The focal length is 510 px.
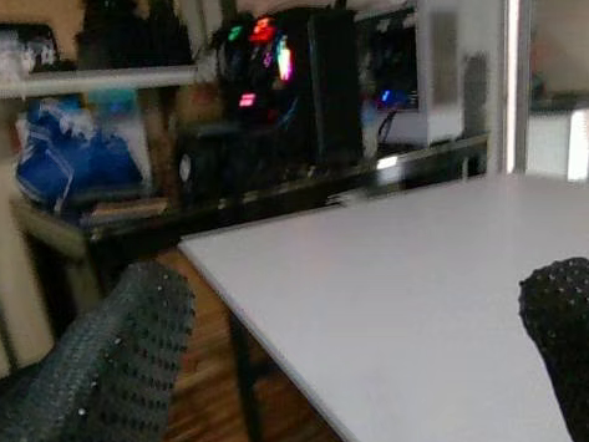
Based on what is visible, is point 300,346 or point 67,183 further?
point 67,183

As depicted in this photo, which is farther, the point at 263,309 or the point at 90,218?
the point at 90,218

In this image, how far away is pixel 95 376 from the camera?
67 mm

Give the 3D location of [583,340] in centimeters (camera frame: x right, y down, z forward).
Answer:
(4.7, 1.9, 7.9)

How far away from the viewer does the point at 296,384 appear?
0.369m

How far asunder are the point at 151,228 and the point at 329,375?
28.50 inches

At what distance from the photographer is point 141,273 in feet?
0.300

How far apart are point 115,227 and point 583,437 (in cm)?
98.7

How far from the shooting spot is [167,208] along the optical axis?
1.065 meters

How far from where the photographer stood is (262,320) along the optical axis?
1.593 feet

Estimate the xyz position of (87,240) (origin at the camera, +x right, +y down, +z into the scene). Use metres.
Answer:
(-0.383, 0.037, 0.967)

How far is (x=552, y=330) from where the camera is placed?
8.8 centimetres

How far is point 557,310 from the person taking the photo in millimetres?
87

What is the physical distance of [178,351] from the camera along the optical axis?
0.095 metres

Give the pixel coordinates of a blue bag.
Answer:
[74,155]

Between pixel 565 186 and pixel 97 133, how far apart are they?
1.051 meters

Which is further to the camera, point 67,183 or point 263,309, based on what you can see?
point 67,183
